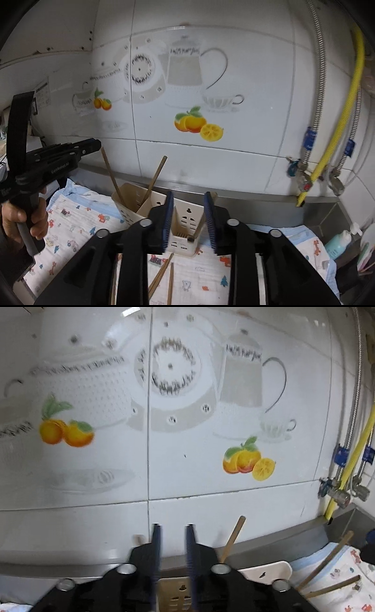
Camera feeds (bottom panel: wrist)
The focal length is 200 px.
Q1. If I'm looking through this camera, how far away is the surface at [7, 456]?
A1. Approximately 16.6 centimetres.

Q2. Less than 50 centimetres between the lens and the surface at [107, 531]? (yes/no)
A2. Yes.

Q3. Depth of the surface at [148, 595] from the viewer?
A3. Approximately 6.2 centimetres.

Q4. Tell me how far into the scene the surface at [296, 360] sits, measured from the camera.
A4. Approximately 25.2 centimetres.

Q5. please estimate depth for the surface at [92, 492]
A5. Approximately 22.1 centimetres.

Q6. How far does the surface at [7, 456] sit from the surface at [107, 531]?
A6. Approximately 17.1 centimetres.

